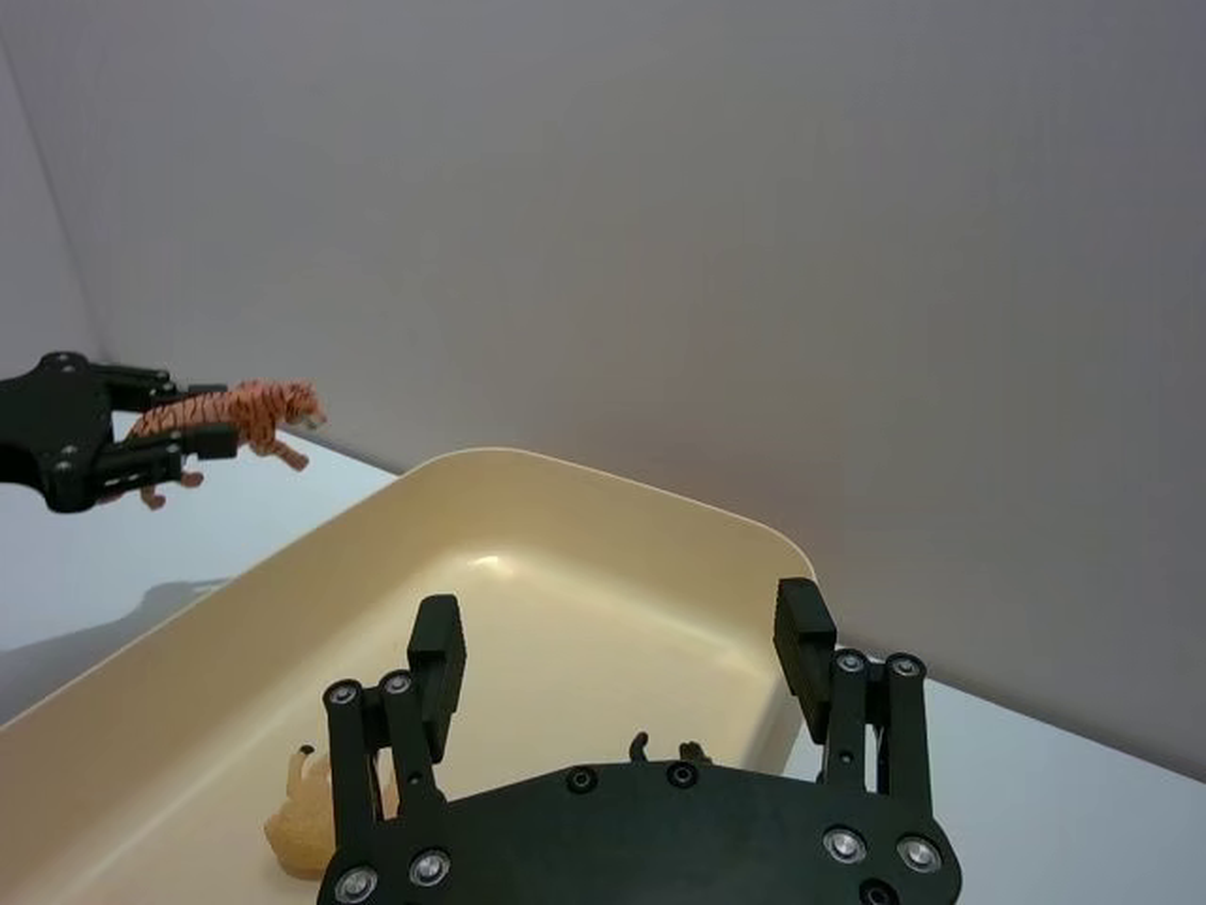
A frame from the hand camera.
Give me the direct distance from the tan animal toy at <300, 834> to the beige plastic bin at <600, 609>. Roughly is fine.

20 centimeters

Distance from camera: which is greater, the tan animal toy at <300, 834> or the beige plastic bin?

The beige plastic bin

